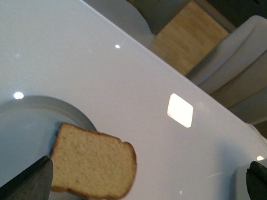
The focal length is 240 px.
the plate at column 9, row 143 side-to-side offset:
left 18.4 centimetres
depth to the plate at column 9, row 143:
35.1 centimetres
